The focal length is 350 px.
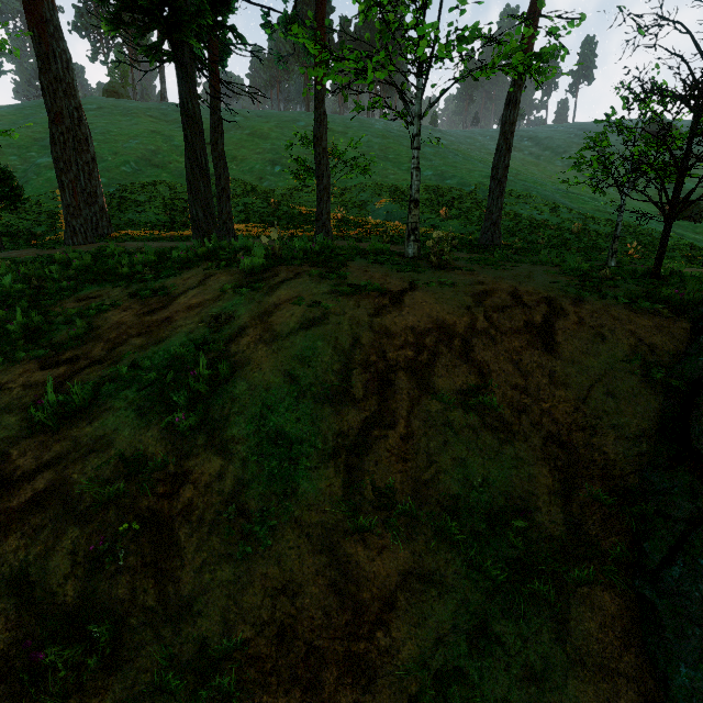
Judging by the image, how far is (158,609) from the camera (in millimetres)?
3170

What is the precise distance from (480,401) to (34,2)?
2093 cm

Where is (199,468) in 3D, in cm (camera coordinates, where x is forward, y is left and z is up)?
(363, 157, -121)

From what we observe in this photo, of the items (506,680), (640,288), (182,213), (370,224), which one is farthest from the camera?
(182,213)

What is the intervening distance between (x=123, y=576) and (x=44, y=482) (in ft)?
4.37

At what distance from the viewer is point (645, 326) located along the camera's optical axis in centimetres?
500

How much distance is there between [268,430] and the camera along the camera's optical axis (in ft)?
12.6

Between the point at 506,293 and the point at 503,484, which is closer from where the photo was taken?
the point at 503,484

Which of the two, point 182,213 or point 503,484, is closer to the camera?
point 503,484

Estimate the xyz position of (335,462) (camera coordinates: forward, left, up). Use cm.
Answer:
(382, 17, -121)

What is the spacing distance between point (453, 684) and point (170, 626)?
261cm

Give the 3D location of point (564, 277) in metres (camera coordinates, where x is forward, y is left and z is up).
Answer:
(6.95, -4.20, 1.47)

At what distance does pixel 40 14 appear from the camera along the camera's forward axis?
43.4ft

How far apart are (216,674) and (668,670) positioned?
154 inches

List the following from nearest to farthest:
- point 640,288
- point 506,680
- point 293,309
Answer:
point 506,680 < point 293,309 < point 640,288

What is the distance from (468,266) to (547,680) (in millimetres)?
6840

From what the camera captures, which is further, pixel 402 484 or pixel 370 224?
pixel 370 224

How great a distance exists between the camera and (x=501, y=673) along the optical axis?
3203 mm

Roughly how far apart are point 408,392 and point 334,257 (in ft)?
16.9

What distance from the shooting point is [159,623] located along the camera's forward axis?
3137 mm

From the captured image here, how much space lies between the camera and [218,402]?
4039 mm

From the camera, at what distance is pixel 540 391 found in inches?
173

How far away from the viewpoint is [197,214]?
43.3 ft
